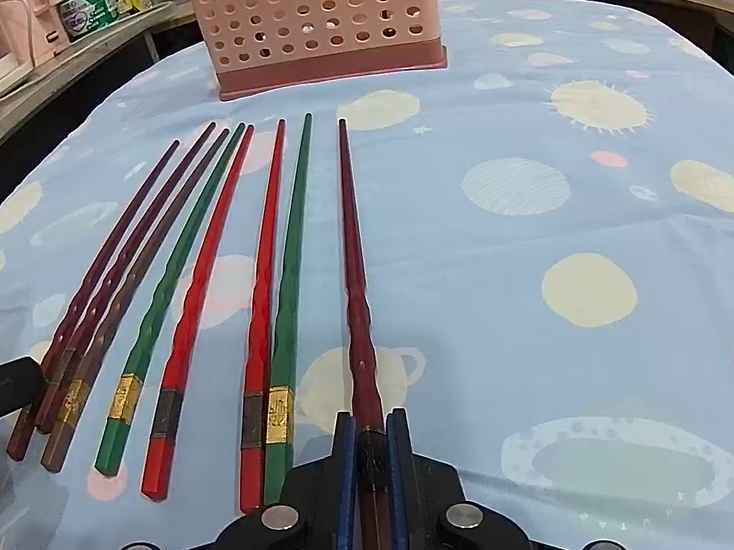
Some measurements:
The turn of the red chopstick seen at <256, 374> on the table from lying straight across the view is 90°.
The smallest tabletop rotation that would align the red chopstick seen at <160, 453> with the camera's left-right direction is 80°.
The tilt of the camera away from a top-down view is 46°.
